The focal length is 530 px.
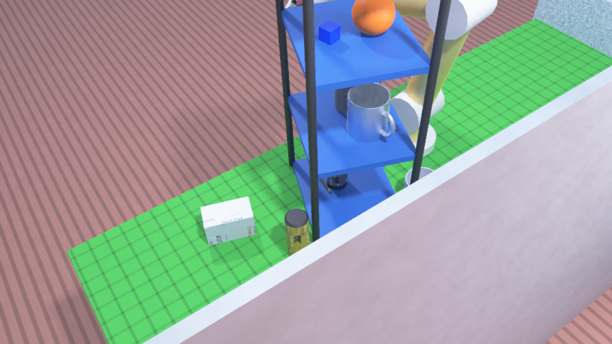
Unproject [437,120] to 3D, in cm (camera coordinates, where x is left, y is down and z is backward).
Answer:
(-38.6, -15.1, -155.6)

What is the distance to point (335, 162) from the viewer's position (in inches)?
44.00

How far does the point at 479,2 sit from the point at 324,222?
603 mm

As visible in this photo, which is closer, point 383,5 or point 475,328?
point 383,5

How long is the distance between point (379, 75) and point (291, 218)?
0.383m

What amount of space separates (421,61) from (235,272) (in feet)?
2.065

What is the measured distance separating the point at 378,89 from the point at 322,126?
5.87 inches

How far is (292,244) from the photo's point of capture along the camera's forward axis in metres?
1.195

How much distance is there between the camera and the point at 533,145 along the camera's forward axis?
697 millimetres

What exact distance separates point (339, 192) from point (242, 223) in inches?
10.66

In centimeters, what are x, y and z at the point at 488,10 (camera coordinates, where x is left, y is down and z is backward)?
(-38.3, -34.0, -111.4)

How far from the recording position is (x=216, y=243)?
4.199 ft

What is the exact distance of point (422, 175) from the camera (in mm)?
1346

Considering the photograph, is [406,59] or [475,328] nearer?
[406,59]

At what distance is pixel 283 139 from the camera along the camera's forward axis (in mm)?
2774

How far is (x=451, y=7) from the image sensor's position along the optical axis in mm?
1083

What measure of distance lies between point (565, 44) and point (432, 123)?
0.639 metres

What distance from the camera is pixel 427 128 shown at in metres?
1.061

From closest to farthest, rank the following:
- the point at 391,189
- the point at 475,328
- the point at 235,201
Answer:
1. the point at 475,328
2. the point at 235,201
3. the point at 391,189

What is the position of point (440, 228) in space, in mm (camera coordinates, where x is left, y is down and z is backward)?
(-173, 74, -684)

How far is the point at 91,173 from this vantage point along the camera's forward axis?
265.6 centimetres

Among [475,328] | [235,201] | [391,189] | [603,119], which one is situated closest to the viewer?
[603,119]

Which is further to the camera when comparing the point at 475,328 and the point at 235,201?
the point at 235,201
